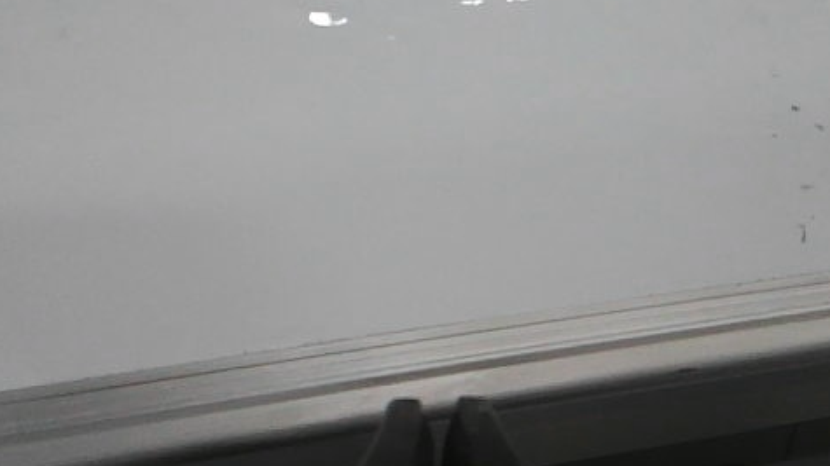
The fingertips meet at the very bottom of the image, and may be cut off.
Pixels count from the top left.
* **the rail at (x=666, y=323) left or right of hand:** right
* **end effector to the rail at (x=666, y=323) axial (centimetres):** 8.6
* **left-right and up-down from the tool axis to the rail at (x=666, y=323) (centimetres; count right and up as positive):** [5.6, -2.4]
